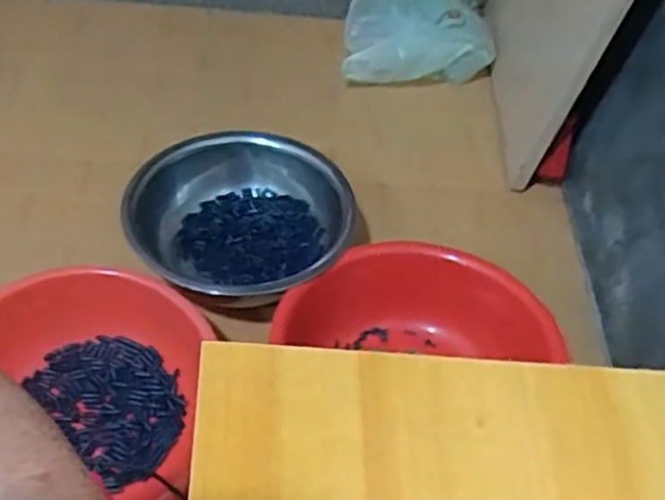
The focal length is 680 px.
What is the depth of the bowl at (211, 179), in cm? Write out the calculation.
Endpoints: (120, 219), (358, 219)
Actual span ≈ 36.1 cm
Apparent span = 358 − 120 = 238 px
Depth = focal length × actual span / apparent span = 680 × 36.1 / 238 = 103.1 cm
